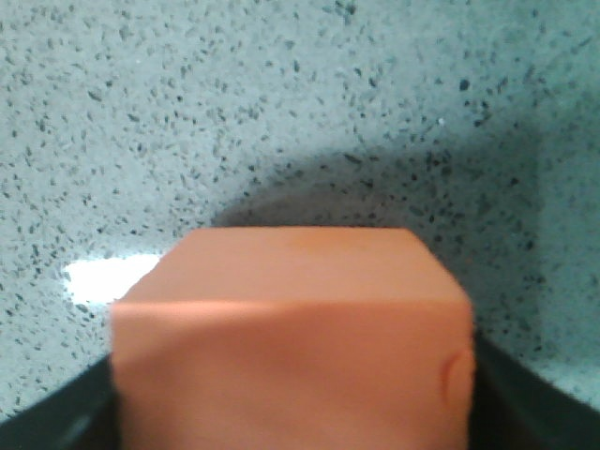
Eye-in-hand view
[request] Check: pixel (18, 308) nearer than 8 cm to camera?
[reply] No.
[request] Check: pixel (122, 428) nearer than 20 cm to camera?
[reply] Yes.
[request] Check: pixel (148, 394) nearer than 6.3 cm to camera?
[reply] No.
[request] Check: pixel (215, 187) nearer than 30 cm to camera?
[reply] Yes.
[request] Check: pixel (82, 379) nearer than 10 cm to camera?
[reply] Yes.
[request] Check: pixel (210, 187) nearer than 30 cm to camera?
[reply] Yes.
